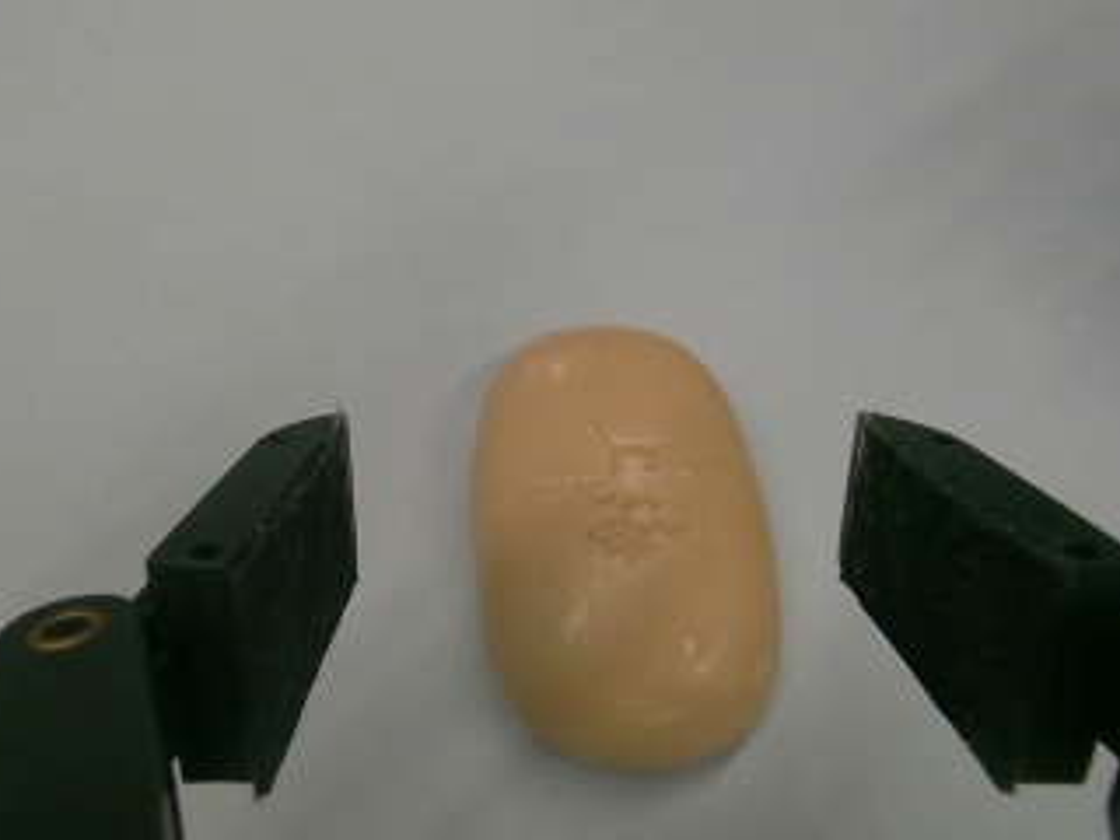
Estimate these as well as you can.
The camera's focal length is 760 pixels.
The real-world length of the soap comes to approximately 8.8 cm.
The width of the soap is 5.6 cm.
